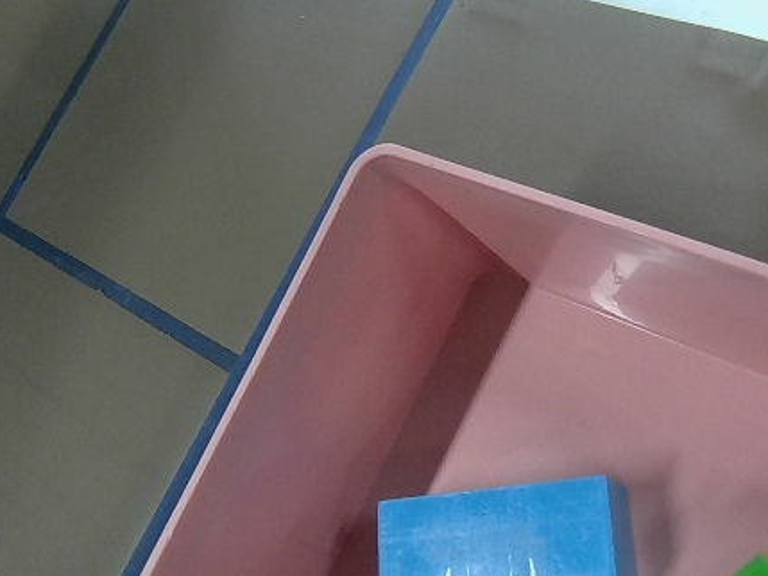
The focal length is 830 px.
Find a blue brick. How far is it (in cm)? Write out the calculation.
Location: (484, 551)
Opposite edges: (381, 573), (632, 557)
Size in pixels = √((632 - 381)² + (573 - 557)²) = 252 px
True size ≈ 9.8 cm
Distance from the camera = focal length · true size / size in pixels = 830 · 9.8 / 252 = 32.3 cm
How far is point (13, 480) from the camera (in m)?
0.461
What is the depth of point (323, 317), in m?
0.308
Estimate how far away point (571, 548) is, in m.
0.305
